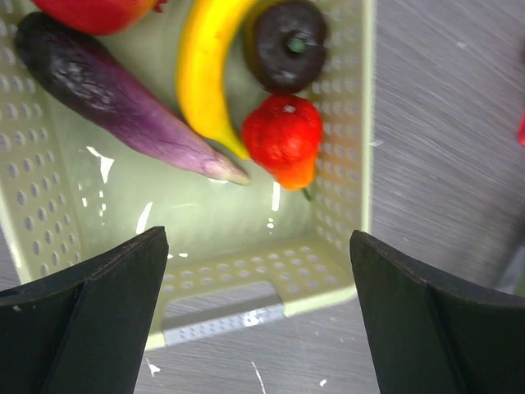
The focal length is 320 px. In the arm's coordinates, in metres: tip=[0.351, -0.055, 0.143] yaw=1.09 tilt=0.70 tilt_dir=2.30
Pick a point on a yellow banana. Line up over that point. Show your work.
Yellow banana: at (214, 20)
Spot straight below the gripper: (216, 183)
Offset right in the image ≈ -0.007 m
Offset up in the image ≈ 0.110 m
Image right, in the arm's axes = (cos(yaw), sin(yaw)) = (cos(1.09), sin(1.09)) = (0.462, 0.887)
Image up, in the arm's axes = (-sin(yaw), cos(yaw)) = (-0.887, 0.462)
Move = offset right × image right + offset up × image up = -0.007 × (0.462, 0.887) + 0.110 × (-0.887, 0.462) = (-0.101, 0.045) m
Goal = tip + move = (0.351, -0.055) + (-0.101, 0.045) = (0.250, -0.010) m
Distance to move = √((-0.101)² + 0.045²) = 0.111 m
Lined up already (within 0.02 m)? 0.111 ≥ 0.02, so no
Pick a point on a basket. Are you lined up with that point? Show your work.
Basket: at (79, 193)
Spot straight below the gripper: (216, 183)
Offset right in the image ≈ -0.104 m
Offset up in the image ≈ -0.004 m
Image right, in the arm's axes = (cos(yaw), sin(yaw)) = (cos(1.09), sin(1.09)) = (0.462, 0.887)
Image up, in the arm's axes = (-sin(yaw), cos(yaw)) = (-0.887, 0.462)
Move = offset right × image right + offset up × image up = -0.104 × (0.462, 0.887) + (-0.004) × (-0.887, 0.462) = (-0.044, -0.094) m
Goal = tip + move = (0.351, -0.055) + (-0.044, -0.094) = (0.307, -0.149) m
Distance to move = √((-0.044)² + (-0.094)²) = 0.104 m
Lined up (within 0.02 m)? 0.104 ≥ 0.02, so no
